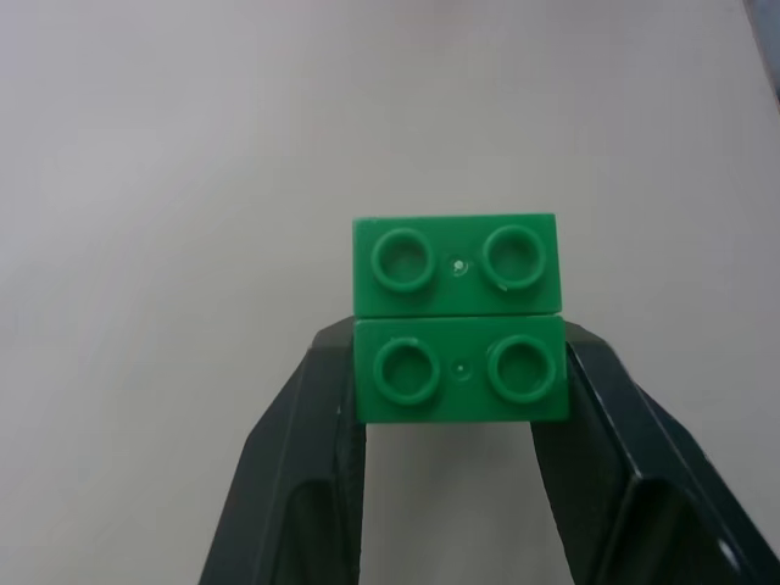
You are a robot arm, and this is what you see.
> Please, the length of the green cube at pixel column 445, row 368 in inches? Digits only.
1.3
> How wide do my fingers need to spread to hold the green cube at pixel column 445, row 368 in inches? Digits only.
0.6
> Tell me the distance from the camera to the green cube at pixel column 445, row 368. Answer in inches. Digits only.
3.0
